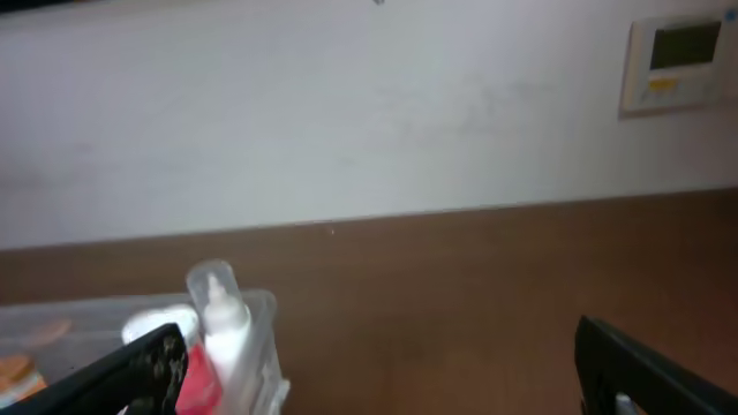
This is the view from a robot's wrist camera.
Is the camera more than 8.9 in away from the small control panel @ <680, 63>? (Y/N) Y
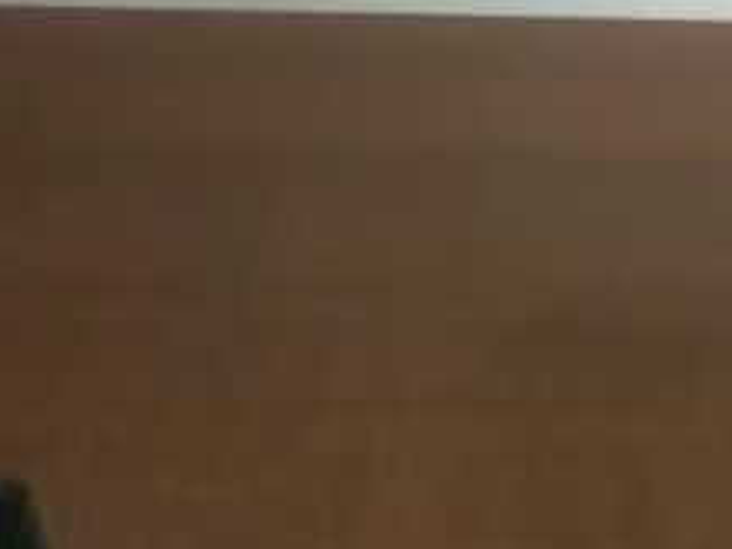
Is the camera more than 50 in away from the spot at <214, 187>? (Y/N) N
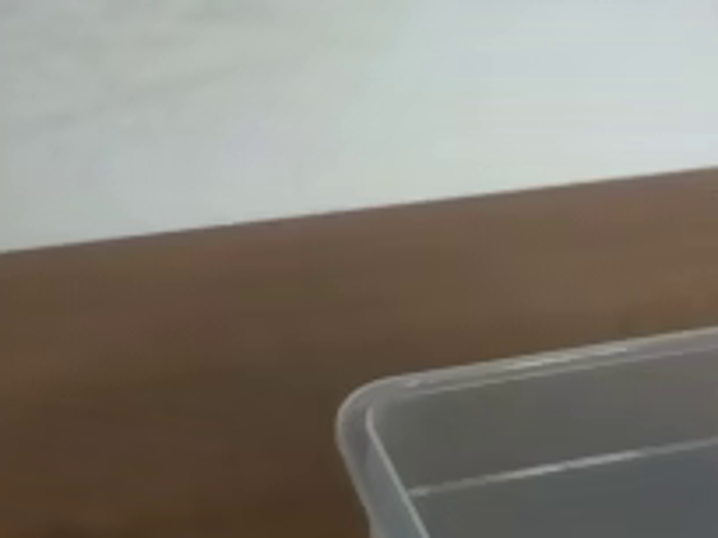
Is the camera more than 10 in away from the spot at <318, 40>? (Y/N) Y
